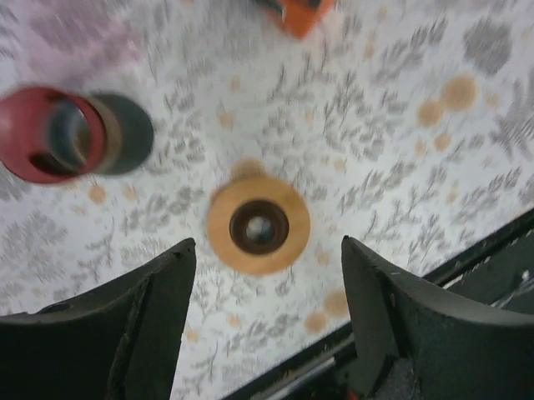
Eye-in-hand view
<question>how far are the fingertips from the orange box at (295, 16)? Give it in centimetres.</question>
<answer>24.3 centimeters</answer>
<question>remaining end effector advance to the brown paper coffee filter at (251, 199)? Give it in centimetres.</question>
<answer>16.2 centimeters</answer>
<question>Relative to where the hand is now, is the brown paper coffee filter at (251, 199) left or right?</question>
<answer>Left</answer>
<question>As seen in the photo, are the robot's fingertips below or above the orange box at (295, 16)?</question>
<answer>Below</answer>
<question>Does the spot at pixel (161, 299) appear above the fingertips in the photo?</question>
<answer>No</answer>
